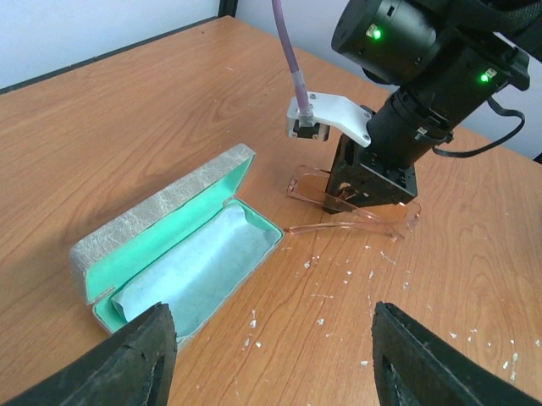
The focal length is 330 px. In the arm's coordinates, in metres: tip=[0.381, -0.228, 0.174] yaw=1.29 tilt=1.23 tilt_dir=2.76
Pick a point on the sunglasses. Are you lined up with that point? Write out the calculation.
Sunglasses: pixel (366, 222)
Going straight down, the gripper lands: below the picture
Error right in the picture ≈ 0.153 m
Error up in the picture ≈ 0.211 m
Picture right, in the arm's axes = (cos(yaw), sin(yaw)) = (cos(1.29), sin(1.29)) = (0.277, 0.961)
Picture up, in the arm's axes = (-sin(yaw), cos(yaw)) = (-0.961, 0.277)
Move = error right · picture right + error up · picture up = 0.153 · (0.277, 0.961) + 0.211 · (-0.961, 0.277) = (-0.160, 0.205) m
Goal = tip + move = (0.381, -0.228) + (-0.160, 0.205) = (0.221, -0.023) m
Length of the move = √((-0.160)² + 0.205²) = 0.260 m
Lined up (within 0.02 m)? 0.260 ≥ 0.02, so no
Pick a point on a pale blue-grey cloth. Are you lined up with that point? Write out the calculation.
Pale blue-grey cloth: pixel (199, 272)
Going straight down, the gripper lands: below the picture
Error right in the picture ≈ -0.023 m
Error up in the picture ≈ 0.111 m
Picture right, in the arm's axes = (cos(yaw), sin(yaw)) = (cos(1.29), sin(1.29)) = (0.277, 0.961)
Picture up, in the arm's axes = (-sin(yaw), cos(yaw)) = (-0.961, 0.277)
Move = error right · picture right + error up · picture up = -0.023 · (0.277, 0.961) + 0.111 · (-0.961, 0.277) = (-0.113, 0.009) m
Goal = tip + move = (0.381, -0.228) + (-0.113, 0.009) = (0.268, -0.219) m
Length of the move = √((-0.113)² + 0.009²) = 0.113 m
Lined up (within 0.02 m)? 0.113 ≥ 0.02, so no
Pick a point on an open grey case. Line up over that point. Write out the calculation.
Open grey case: pixel (161, 222)
Going straight down, the gripper lands: below the picture
Error right in the picture ≈ -0.054 m
Error up in the picture ≈ 0.107 m
Picture right, in the arm's axes = (cos(yaw), sin(yaw)) = (cos(1.29), sin(1.29)) = (0.277, 0.961)
Picture up, in the arm's axes = (-sin(yaw), cos(yaw)) = (-0.961, 0.277)
Move = error right · picture right + error up · picture up = -0.054 · (0.277, 0.961) + 0.107 · (-0.961, 0.277) = (-0.118, -0.022) m
Goal = tip + move = (0.381, -0.228) + (-0.118, -0.022) = (0.263, -0.250) m
Length of the move = √((-0.118)² + (-0.022)²) = 0.120 m
Lined up before moving (within 0.02 m)? 0.120 ≥ 0.02, so no
